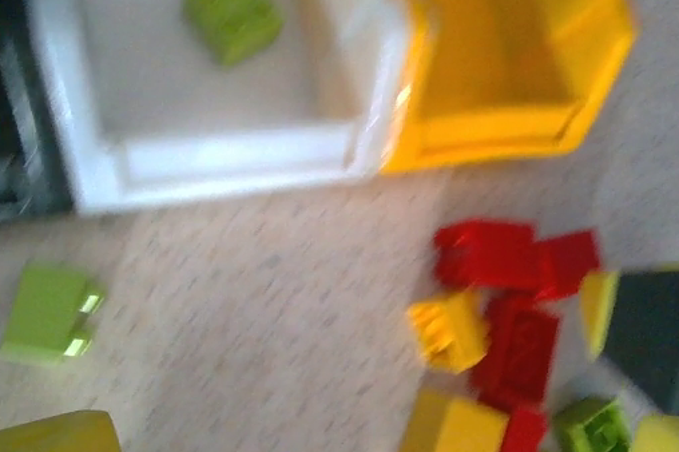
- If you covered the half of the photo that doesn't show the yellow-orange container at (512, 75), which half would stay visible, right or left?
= right
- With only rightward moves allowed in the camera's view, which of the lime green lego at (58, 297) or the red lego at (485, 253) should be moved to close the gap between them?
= the lime green lego
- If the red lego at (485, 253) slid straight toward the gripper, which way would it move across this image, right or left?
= left
